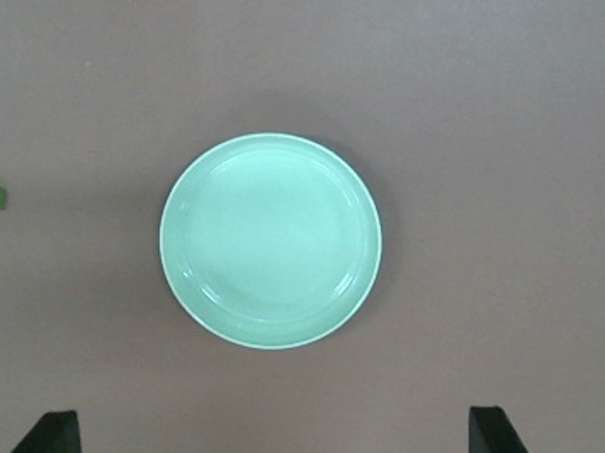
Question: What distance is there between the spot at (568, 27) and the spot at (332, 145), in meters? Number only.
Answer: 0.233

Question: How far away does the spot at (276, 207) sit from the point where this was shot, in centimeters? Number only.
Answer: 60.6

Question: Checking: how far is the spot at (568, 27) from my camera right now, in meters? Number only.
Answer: 0.563

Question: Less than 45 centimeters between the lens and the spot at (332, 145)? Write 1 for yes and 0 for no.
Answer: 0

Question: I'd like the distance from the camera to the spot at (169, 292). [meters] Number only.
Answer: 0.631

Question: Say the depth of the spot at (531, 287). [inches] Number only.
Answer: 24.2

